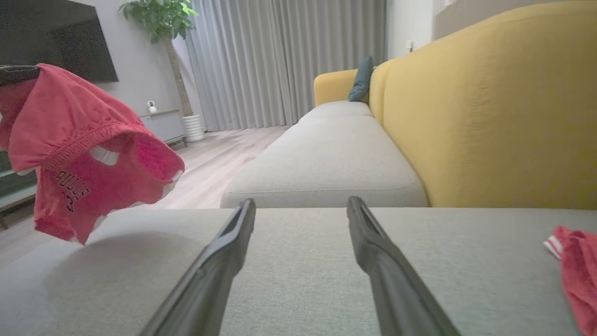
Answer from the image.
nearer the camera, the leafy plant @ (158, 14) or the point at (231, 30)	leafy plant @ (158, 14)
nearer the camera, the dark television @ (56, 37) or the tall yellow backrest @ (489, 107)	tall yellow backrest
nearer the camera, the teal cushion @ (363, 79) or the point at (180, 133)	teal cushion @ (363, 79)
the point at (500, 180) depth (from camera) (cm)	43.0
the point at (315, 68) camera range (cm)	346.1
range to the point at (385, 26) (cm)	305.8
